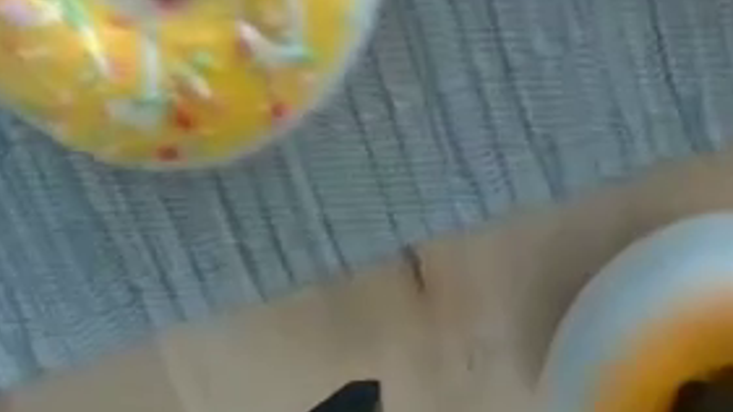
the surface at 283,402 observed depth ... 12.7 cm
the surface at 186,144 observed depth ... 9.9 cm
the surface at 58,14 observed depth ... 9.5 cm
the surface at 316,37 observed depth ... 9.4 cm
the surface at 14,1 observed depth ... 9.4 cm
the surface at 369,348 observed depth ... 12.3 cm
